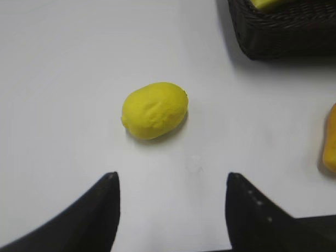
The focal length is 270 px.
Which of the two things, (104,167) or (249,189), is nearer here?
(249,189)

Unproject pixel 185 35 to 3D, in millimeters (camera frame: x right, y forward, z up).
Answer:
(28, 419, 142)

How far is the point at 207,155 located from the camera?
0.34 m

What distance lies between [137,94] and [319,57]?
0.928 ft

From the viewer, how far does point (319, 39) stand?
0.34m

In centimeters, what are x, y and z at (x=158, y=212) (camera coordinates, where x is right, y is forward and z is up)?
(-1.1, 31.6, -10.0)

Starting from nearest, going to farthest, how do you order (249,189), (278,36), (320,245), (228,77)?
(320,245)
(249,189)
(278,36)
(228,77)

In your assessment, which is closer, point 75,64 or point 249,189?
point 249,189

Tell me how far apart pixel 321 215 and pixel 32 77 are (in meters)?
0.41

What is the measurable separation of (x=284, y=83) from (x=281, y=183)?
144 millimetres

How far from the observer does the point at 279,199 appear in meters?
0.32

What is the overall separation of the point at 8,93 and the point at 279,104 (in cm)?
37.4

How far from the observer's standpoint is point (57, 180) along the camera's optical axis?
33.0cm

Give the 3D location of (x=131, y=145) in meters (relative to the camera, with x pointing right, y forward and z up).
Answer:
(-0.047, 0.348, -0.025)

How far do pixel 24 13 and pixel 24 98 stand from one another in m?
0.16

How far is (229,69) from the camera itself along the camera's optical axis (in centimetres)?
39.3

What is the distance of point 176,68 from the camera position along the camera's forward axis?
39.4 cm

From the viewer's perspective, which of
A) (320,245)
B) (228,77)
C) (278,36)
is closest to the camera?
(320,245)

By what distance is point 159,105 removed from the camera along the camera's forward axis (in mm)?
304

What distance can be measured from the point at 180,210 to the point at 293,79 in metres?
0.24

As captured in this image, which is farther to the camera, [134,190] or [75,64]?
[75,64]

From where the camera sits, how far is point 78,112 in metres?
0.36

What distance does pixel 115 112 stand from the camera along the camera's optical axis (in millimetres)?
366
